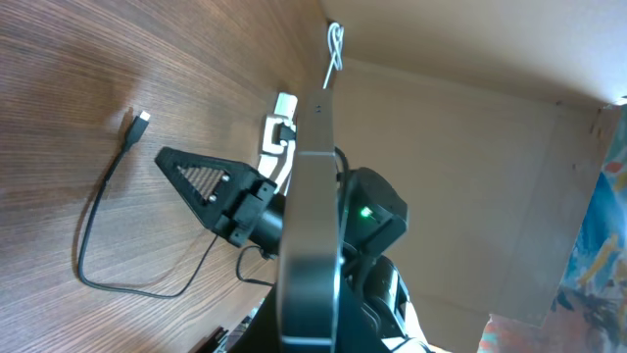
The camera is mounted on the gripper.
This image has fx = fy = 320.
The spot at pixel (481, 117) and the spot at pixel (48, 57): which of them is farther from the lens?
spot at pixel (481, 117)
How far off is the spot at pixel (72, 198) from whoever took this picture? Answer in millimetres. Number only.
257
Seen from the camera, which is farther off, the spot at pixel (50, 106) or the spot at pixel (356, 46)?
spot at pixel (356, 46)
Please tell me the depth of the spot at pixel (390, 166) as seen from the camera. Answer in millimetres. Number only.
956
How far back from the lens is the spot at pixel (416, 226)? Answer in millimetres. Number only.
946
need distance the spot at pixel (48, 57) to the spot at pixel (72, 198)
Answer in millimetres. Number only.
110
